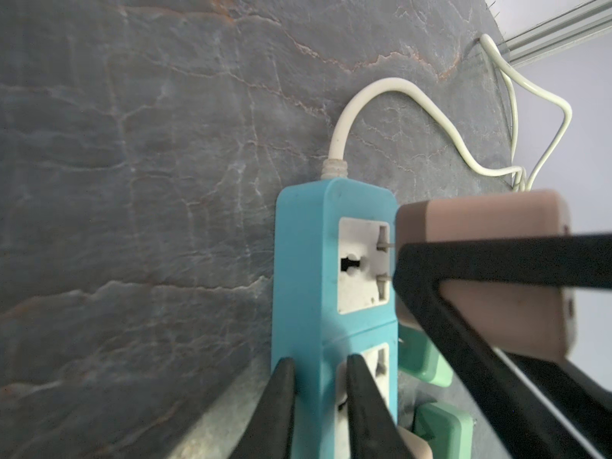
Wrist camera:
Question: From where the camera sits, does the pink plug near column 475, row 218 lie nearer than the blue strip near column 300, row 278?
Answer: Yes

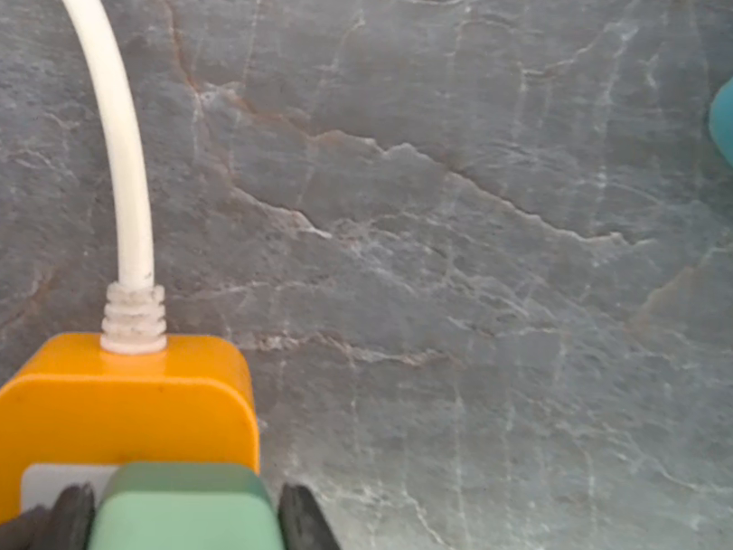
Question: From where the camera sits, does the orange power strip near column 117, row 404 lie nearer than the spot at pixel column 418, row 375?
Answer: Yes

